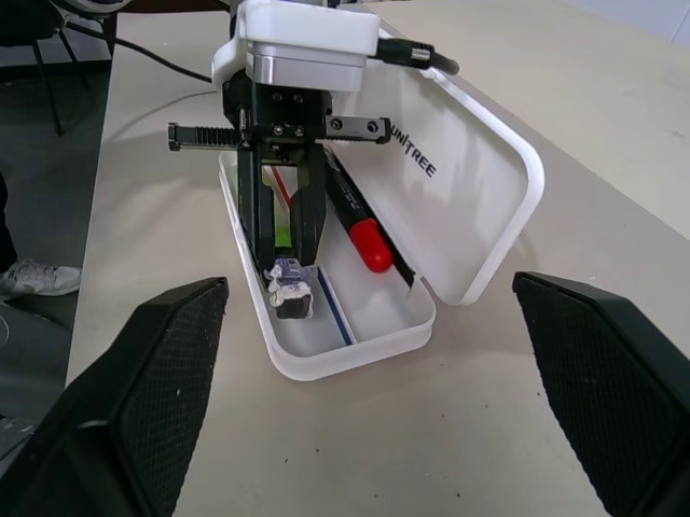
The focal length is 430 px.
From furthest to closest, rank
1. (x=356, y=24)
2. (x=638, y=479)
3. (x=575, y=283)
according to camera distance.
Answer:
(x=356, y=24) > (x=575, y=283) > (x=638, y=479)

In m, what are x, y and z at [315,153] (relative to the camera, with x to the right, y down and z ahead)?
(-0.011, -0.049, 0.193)

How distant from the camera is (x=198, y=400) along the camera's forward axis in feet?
0.27

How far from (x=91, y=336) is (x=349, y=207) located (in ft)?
0.41

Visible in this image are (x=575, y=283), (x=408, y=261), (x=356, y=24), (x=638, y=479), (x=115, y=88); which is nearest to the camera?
(x=638, y=479)

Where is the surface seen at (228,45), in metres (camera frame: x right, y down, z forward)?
(-0.053, -0.102, 0.199)

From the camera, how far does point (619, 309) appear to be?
0.231 ft

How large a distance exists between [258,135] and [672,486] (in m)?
0.17

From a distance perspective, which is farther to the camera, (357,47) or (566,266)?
(566,266)

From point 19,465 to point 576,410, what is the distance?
8.4 centimetres

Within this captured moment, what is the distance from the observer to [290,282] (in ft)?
0.55

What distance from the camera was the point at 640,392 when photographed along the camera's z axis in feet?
0.20

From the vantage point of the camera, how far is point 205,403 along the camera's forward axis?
87 millimetres

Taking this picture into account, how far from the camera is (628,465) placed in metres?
0.06

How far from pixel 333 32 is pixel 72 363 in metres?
0.15

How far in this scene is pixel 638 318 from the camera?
0.07m

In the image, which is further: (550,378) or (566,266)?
(566,266)

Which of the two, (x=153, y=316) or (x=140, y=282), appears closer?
(x=153, y=316)

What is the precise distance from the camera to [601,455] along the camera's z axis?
69mm

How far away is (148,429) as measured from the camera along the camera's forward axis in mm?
60

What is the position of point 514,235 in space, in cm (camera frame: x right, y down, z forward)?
(5.6, -0.8, 13.6)

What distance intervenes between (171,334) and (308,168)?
0.13 metres
